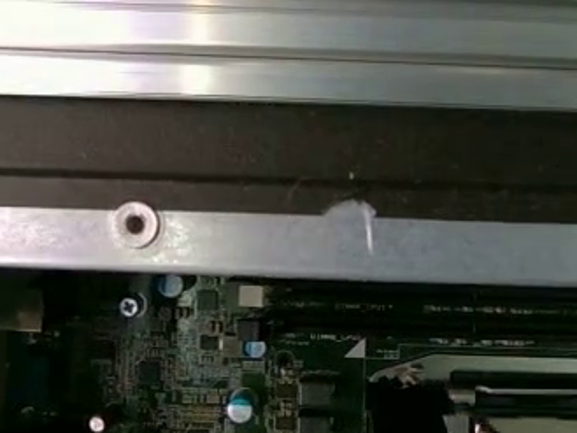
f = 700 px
Need the closer of the spot at x=28, y=158 and the spot at x=211, y=346 to the camera. The spot at x=28, y=158.
dist the spot at x=28, y=158 to the spot at x=493, y=295? A rough figure will do. Roughly 7 inches.
How far is the spot at x=569, y=18 from where the picture was taken? A rough figure will do. Roughly 9 inches.
How far apart are the spot at x=211, y=346 and the spot at x=470, y=39 in real space, point to point? A rough figure will do. Roughly 5 inches.
From where this photo was taken, how far away is the spot at x=93, y=277? A rough figure will do. Roughly 9 inches.
